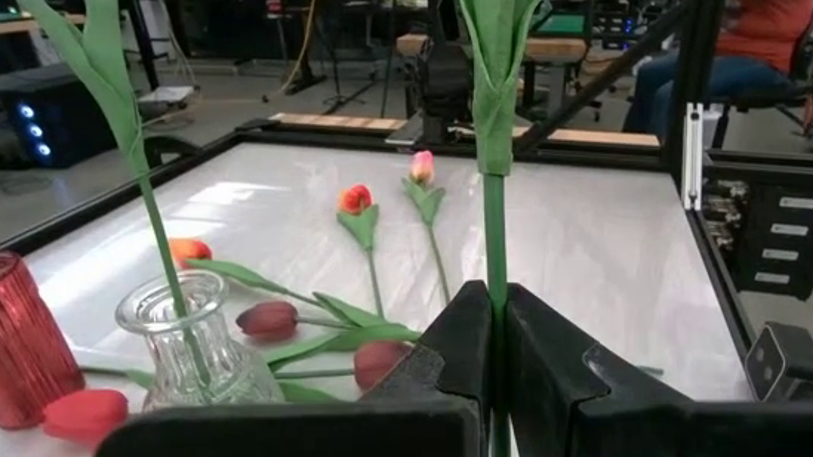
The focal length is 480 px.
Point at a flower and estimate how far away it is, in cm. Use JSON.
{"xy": [354, 197], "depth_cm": 59.1}
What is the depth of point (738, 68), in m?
2.046
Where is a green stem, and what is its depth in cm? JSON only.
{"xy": [496, 258], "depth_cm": 10.0}
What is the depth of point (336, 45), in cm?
488.6
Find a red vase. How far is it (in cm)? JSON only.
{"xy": [25, 373], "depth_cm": 31.5}
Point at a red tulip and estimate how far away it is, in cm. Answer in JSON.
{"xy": [265, 323], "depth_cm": 39.4}
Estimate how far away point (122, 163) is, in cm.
304.7
